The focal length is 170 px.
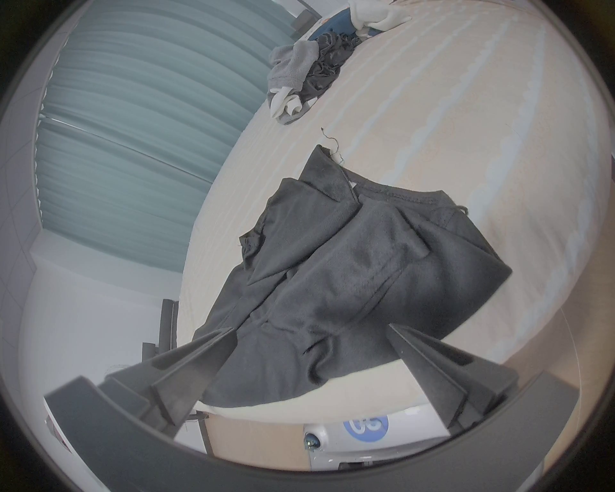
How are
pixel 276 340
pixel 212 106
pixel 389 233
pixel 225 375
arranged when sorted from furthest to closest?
pixel 212 106 > pixel 225 375 > pixel 276 340 > pixel 389 233

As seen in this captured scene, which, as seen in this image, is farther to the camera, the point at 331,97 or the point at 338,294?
the point at 331,97

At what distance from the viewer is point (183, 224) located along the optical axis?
169.4 centimetres

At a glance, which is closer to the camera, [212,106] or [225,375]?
[225,375]

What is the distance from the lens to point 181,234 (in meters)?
1.779

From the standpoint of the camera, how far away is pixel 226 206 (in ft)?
1.769

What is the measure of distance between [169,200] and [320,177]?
199.7 cm

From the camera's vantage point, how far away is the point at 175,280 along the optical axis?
2.070 meters

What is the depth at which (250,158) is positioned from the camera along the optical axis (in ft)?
1.667

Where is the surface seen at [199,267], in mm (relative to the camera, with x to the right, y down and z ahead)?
(-465, 94, 638)

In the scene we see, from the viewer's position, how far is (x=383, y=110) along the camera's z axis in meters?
0.158

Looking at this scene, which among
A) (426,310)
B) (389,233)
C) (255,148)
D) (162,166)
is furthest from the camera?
(162,166)

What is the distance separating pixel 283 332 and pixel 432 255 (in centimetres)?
16.2

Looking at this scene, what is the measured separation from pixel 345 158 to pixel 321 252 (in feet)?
0.393

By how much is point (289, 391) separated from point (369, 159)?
26.3 cm

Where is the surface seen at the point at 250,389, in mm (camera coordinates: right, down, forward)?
(-82, 206, 187)

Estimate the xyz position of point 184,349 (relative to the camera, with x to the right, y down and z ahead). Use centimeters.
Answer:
(-5.4, 4.6, 5.5)

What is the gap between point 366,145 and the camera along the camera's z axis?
0.165 metres

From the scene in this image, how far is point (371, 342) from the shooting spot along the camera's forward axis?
0.104m

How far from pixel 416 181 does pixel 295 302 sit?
15.3cm

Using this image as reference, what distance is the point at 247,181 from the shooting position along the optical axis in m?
0.445

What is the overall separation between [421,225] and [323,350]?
124mm

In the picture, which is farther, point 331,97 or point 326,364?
point 331,97
